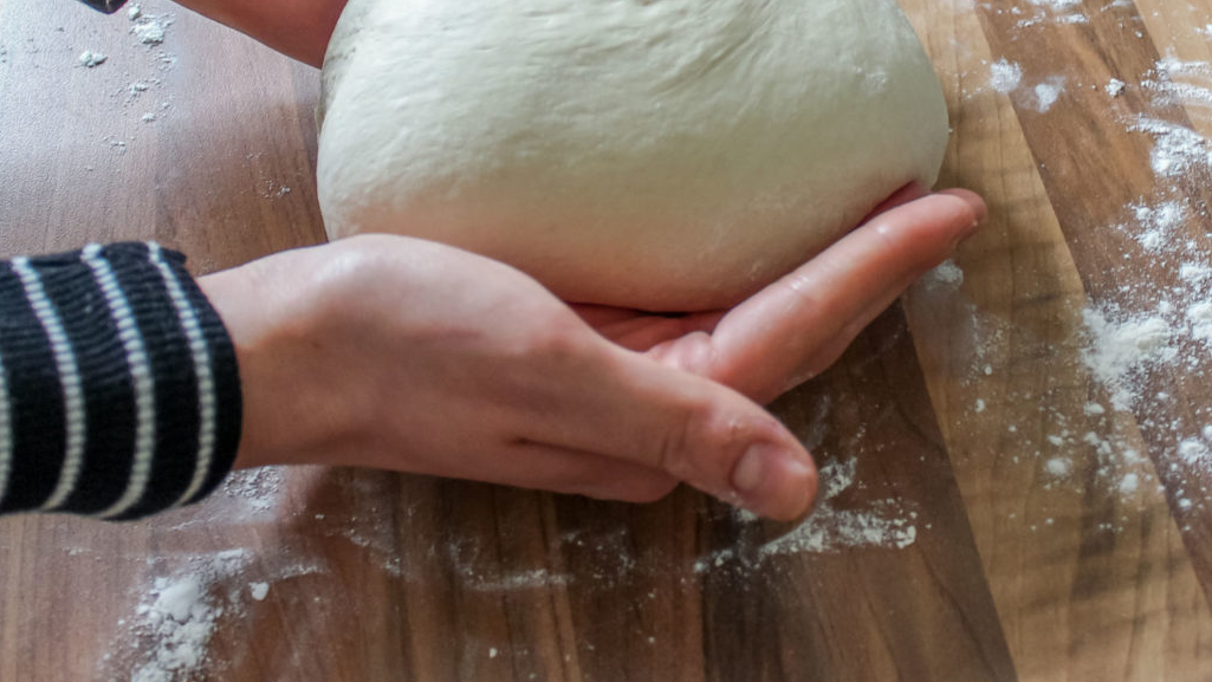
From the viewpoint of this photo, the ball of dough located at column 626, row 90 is 45.2 centimetres away.
